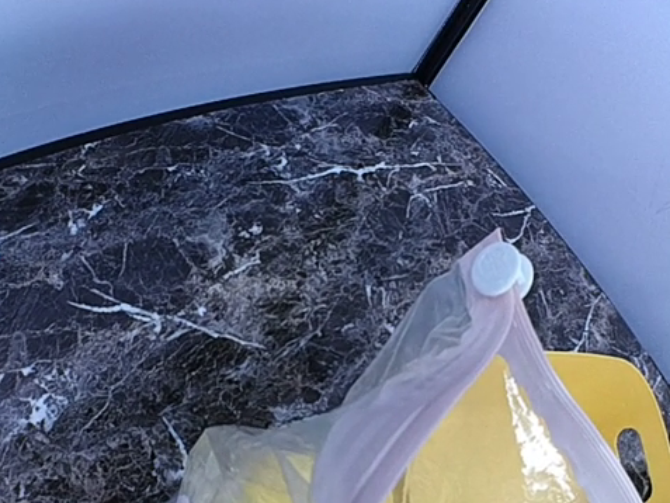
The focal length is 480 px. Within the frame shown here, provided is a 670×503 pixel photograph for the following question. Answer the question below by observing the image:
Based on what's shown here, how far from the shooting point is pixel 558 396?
124mm

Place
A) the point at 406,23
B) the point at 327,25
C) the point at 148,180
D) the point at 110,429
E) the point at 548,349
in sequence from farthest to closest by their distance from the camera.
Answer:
1. the point at 406,23
2. the point at 327,25
3. the point at 548,349
4. the point at 148,180
5. the point at 110,429

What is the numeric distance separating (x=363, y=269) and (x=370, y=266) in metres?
0.01

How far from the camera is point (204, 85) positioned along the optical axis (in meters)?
0.55

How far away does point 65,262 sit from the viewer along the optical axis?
1.213 ft

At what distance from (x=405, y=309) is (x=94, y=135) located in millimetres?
375

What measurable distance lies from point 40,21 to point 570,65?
711mm

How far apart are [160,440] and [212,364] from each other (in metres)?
0.08

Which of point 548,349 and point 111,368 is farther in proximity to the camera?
point 548,349

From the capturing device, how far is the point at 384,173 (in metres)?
0.60

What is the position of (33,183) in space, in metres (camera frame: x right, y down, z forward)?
(-0.288, -0.069, 0.397)

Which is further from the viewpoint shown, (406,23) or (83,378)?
(406,23)

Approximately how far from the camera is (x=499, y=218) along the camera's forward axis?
65.2 cm

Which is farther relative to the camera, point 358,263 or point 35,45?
point 358,263

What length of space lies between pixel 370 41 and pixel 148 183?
41.9 centimetres

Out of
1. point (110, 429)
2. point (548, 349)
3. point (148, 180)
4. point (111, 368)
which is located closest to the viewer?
point (110, 429)

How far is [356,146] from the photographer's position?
0.61 metres

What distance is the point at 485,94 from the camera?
787 mm

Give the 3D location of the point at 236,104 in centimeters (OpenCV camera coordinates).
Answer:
(-12.1, -18.3, 57.2)

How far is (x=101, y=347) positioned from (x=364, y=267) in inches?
10.67

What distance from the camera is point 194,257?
16.76 inches

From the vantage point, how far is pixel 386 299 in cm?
48.7

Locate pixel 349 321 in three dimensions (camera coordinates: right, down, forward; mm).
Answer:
(13, 66, 455)
